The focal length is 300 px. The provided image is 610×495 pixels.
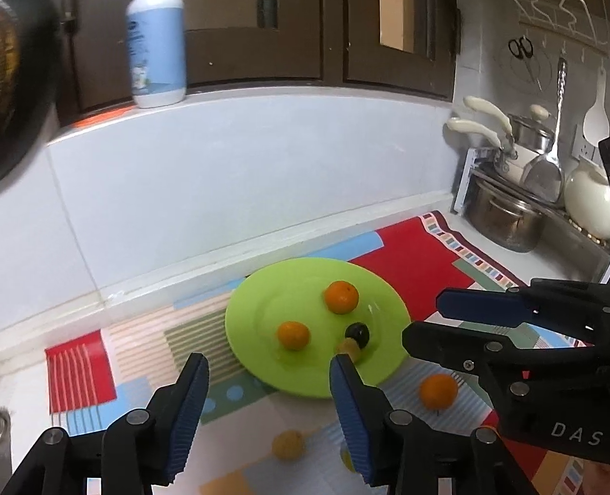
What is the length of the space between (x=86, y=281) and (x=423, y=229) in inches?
22.19

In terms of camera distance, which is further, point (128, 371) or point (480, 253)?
point (480, 253)

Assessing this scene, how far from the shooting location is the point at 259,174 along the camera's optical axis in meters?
0.358

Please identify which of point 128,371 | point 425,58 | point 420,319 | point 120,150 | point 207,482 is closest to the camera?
point 207,482

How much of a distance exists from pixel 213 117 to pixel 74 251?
8.29 inches

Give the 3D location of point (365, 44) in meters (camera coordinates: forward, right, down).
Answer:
(0.415, 0.111, -0.343)

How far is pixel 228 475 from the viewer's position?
0.195 metres

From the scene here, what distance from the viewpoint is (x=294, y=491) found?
189 mm

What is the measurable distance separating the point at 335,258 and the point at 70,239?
1.183 ft

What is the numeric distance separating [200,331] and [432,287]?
337mm

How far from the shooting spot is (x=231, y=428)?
0.235 m

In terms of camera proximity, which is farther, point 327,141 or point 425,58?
point 425,58

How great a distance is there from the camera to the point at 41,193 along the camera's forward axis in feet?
0.686

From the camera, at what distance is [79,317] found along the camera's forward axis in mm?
278

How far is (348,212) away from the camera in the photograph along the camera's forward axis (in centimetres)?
48.5

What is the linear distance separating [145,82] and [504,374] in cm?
34.5

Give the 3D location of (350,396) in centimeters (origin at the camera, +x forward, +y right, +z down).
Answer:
(8.8, 1.6, 4.8)

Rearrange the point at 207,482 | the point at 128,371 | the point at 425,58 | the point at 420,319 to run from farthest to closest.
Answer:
the point at 425,58, the point at 420,319, the point at 128,371, the point at 207,482

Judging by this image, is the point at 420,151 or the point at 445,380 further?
the point at 420,151

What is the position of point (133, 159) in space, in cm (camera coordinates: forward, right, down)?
(25.9, -16.8, -9.5)

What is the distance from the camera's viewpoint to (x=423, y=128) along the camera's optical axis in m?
0.493

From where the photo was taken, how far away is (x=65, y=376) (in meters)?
0.239

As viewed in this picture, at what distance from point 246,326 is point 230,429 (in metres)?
0.121
